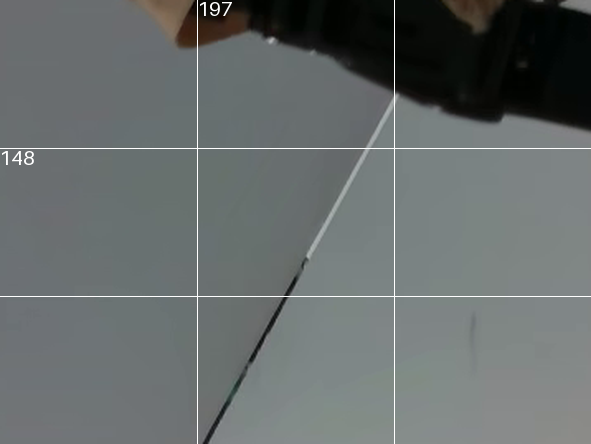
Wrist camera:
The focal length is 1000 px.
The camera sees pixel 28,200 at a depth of 64.4 centimeters.
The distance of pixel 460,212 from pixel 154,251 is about 23.4 centimeters.
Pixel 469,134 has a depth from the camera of 76.9 centimeters.
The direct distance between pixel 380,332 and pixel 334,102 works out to 18.5 centimeters.
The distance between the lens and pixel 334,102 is 76.9 centimeters.
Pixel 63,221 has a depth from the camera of 66.9 centimeters.
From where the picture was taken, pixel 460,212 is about 76.6 centimeters away.
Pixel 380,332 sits 79.2 centimeters from the camera.
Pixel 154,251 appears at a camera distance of 73.1 centimeters.
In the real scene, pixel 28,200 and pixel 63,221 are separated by 3.2 centimeters, point to point.
